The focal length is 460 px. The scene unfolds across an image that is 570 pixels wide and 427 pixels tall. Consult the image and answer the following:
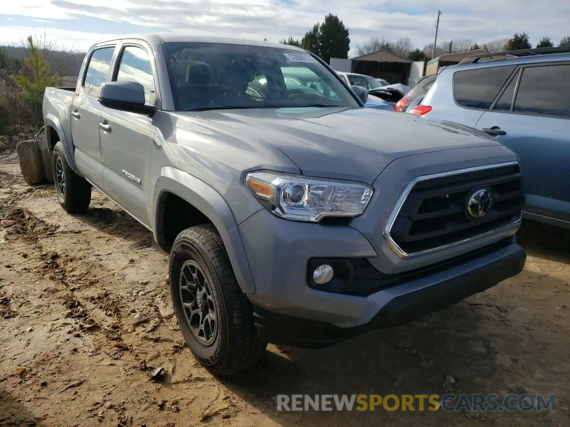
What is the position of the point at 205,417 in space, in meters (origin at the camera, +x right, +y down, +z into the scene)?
(-0.39, 1.00, 2.25)

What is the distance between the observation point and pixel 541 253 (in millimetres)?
4332

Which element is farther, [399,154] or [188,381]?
[188,381]

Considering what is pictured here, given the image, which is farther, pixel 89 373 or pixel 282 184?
pixel 89 373

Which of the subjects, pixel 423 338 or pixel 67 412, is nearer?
pixel 67 412

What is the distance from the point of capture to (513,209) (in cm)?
249

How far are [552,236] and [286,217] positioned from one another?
13.3 ft

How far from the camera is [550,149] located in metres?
3.80

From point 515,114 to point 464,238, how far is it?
2.50 metres

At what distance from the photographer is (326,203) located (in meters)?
1.94

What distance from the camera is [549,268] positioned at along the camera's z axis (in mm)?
3979

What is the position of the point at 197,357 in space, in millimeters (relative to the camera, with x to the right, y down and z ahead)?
(-484, 798, 2539)

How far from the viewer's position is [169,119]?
276 centimetres

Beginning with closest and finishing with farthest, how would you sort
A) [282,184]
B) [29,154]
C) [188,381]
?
[282,184]
[188,381]
[29,154]

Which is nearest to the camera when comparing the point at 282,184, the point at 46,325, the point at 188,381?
the point at 282,184

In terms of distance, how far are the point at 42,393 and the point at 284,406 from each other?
1.27 metres

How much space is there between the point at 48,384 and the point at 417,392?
77.7 inches

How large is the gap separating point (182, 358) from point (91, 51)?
3.44m

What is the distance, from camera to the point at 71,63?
1430 centimetres

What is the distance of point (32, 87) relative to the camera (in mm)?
11766

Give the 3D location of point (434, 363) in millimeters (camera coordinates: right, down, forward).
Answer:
(871, 875, 2680)

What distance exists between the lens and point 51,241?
4516mm

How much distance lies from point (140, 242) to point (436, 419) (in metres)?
3.21
